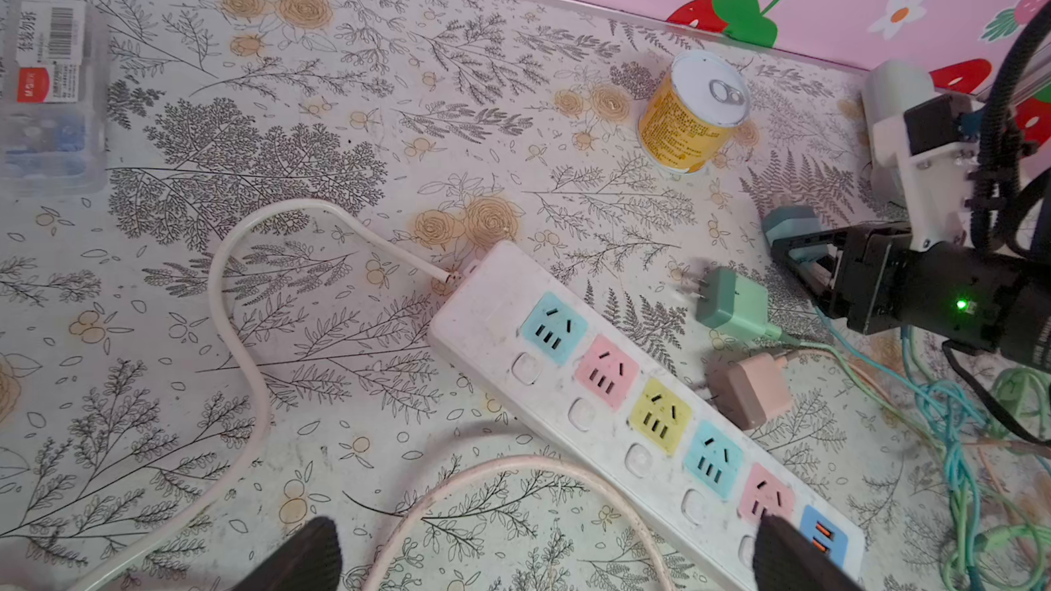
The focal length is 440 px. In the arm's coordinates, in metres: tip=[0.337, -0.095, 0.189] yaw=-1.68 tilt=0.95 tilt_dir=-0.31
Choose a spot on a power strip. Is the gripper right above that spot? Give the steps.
Power strip: at (513, 329)
Going straight down, the gripper lands at: (458, 529)
Error right in the image ≈ 0.022 m
Error up in the image ≈ 0.102 m
Image right, in the arm's axes = (cos(yaw), sin(yaw)) = (cos(-1.68), sin(-1.68)) = (-0.109, -0.994)
Image up, in the arm's axes = (-sin(yaw), cos(yaw)) = (0.994, -0.109)
Move = error right × image right + error up × image up = 0.022 × (-0.109, -0.994) + 0.102 × (0.994, -0.109) = (0.099, -0.033) m
Goal = tip + move = (0.337, -0.095) + (0.099, -0.033) = (0.436, -0.128) m
Length of the move = √(0.099² + (-0.033)²) = 0.104 m
Lined up (within 0.02 m)? 0.104 ≥ 0.02, so no
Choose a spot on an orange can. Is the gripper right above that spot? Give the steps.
Orange can: at (699, 106)
Going straight down, the gripper lands at: (458, 529)
Error right in the image ≈ 0.158 m
Error up in the image ≈ 0.277 m
Image right, in the arm's axes = (cos(yaw), sin(yaw)) = (cos(-1.68), sin(-1.68)) = (-0.109, -0.994)
Image up, in the arm's axes = (-sin(yaw), cos(yaw)) = (0.994, -0.109)
Move = error right × image right + error up × image up = 0.158 × (-0.109, -0.994) + 0.277 × (0.994, -0.109) = (0.258, -0.187) m
Goal = tip + move = (0.337, -0.095) + (0.258, -0.187) = (0.595, -0.282) m
Length of the move = √(0.258² + (-0.187)²) = 0.319 m
Lined up (within 0.02 m)? 0.319 ≥ 0.02, so no
